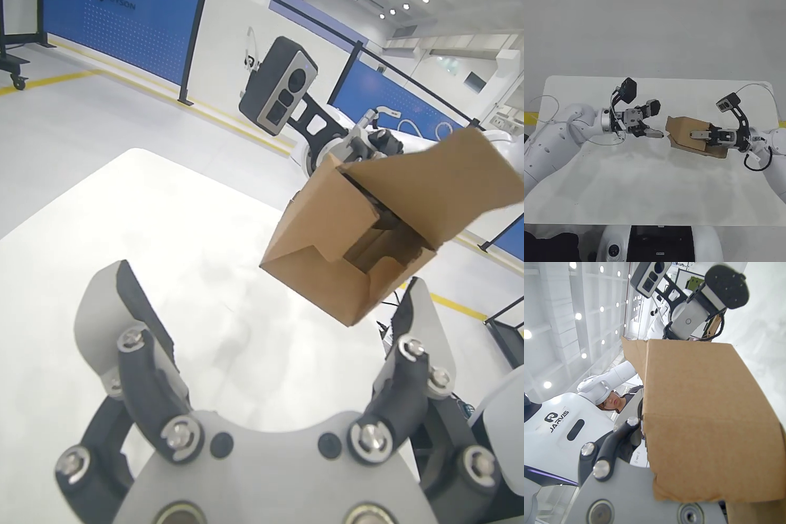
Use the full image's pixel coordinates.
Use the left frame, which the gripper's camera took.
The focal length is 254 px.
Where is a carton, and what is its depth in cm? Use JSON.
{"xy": [326, 270], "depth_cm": 16.6}
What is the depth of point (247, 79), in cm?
251.6
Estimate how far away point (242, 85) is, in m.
2.563
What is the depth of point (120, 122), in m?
1.853
